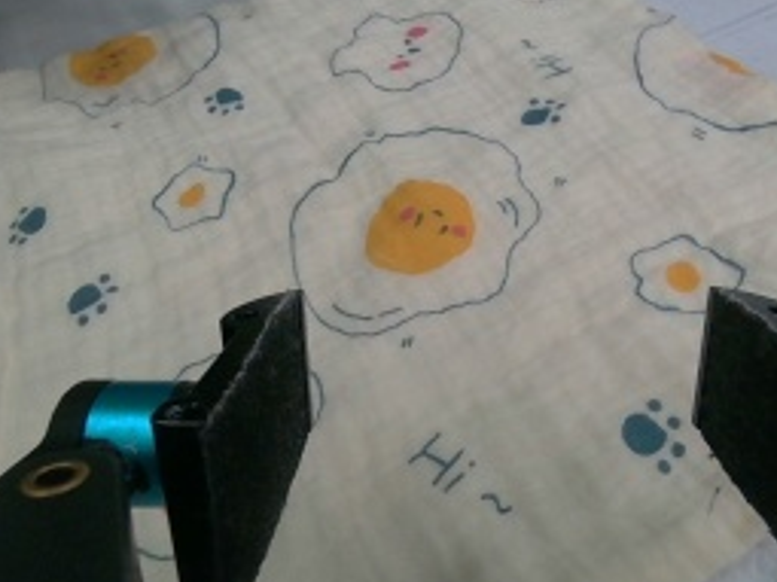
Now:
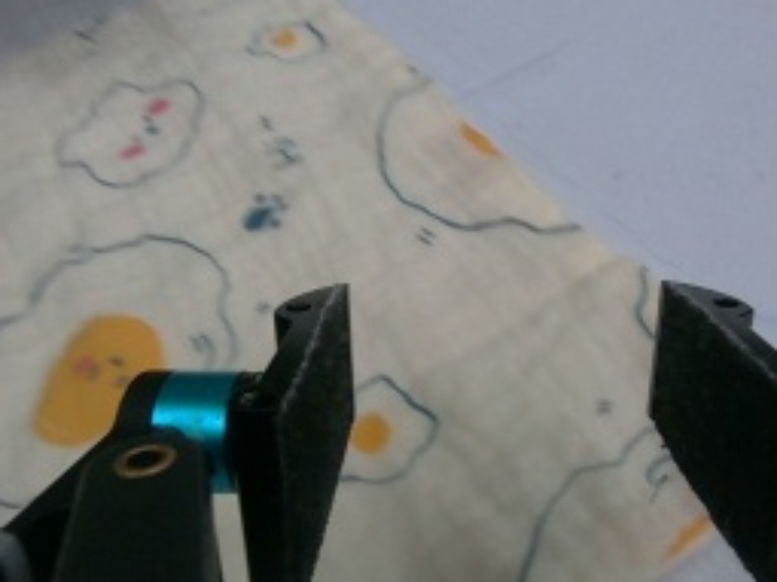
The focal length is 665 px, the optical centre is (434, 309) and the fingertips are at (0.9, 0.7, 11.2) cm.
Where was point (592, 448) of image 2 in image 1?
out of view
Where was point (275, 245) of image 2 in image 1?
[558, 136]
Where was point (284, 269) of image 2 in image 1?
[571, 154]
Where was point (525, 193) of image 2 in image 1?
out of view
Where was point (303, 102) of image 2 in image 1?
[555, 30]
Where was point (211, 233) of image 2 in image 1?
[492, 126]
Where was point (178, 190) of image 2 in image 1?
[451, 94]
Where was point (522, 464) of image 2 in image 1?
out of view
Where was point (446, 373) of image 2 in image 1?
[746, 232]
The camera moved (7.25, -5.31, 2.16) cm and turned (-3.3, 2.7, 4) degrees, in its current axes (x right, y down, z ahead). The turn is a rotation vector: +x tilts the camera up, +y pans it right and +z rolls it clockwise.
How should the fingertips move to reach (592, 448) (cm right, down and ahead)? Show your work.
In image 1: out of view, so can't triangulate
Depth ≈ 14.9 cm
Right of the camera = (x - centre x) × depth / focal length = (592 - 434) × 14.9 / 665 = 3.5 cm
Down from the camera = (y - centre y) × depth / focal length = (448 - 309) × 14.9 / 665 = 3.1 cm
Offset = (right, down, depth) - fingertips = (3.5, 3.1, 14.9) - (0.9, 0.7, 11.2) = (2.6, 2.4, 3.7) cm
Between the fingers? no
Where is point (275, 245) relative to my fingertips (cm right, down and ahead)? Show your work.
In image 1: (558, 136)
Lens distortion: small
Corrected for the turn = (558, 136) rotated by (3.3, -2.7, -4) degrees = (514, 89)
Shift in x = 514 - 275 = 239 px
Pixels from centre = 514 - 434 = 80 px
Depth = (focal length × move right - pixels from centre × move ahead) / shift = (665 × 7.25 - 80 × 2.16) / 239 = (4821.25 - 172.8) / 239 = 4648.45 / 239 = 19.4 cm
Right of the camera = (x - centre x) × depth / focal length = (275 - 434) × 19.4 / 665 = -4.6 cm
Down from the camera = (y - centre y) × depth / focal length = (245 - 309) × 19.4 / 665 = -1.9 cm
Offset = (right, down, depth) - fingertips = (-4.6, -1.9, 19.4) - (0.9, 0.7, 11.2) = (-5.5, -2.6, 8.2) cm
Between the fingers? no
